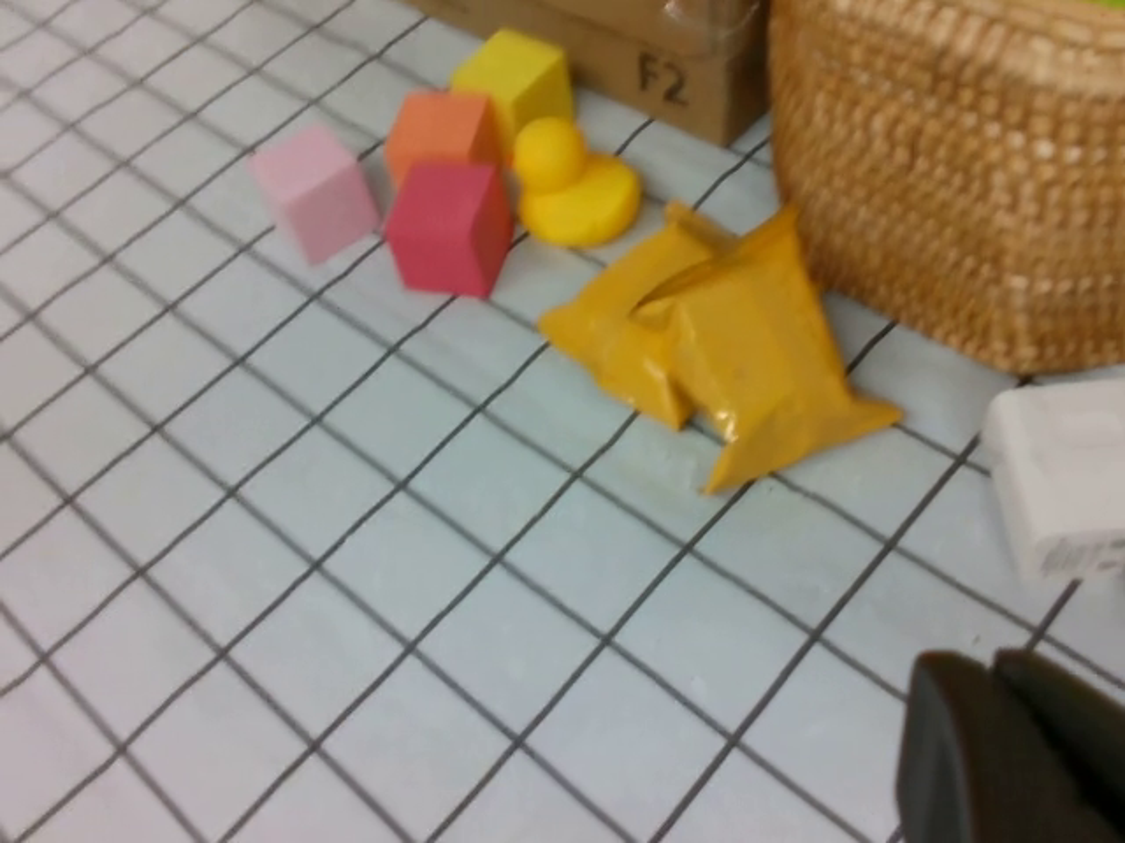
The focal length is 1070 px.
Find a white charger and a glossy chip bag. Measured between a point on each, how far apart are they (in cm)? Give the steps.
White charger: pixel (1052, 438), depth: about 31.5 cm
Glossy chip bag: pixel (756, 359), depth: about 33.5 cm
Offset across the image: about 8.6 cm
Depth offset = 33.5 - 31.5 = 2.0 cm
Total distance = sqrt(offset across the image^2 + depth offset^2) = sqrt(8.6^2 + 2.0^2) = 8.8 cm
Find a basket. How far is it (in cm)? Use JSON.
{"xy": [951, 130], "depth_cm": 31.5}
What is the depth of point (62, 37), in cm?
58.0
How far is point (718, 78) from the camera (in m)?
0.434
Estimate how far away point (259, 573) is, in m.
0.364
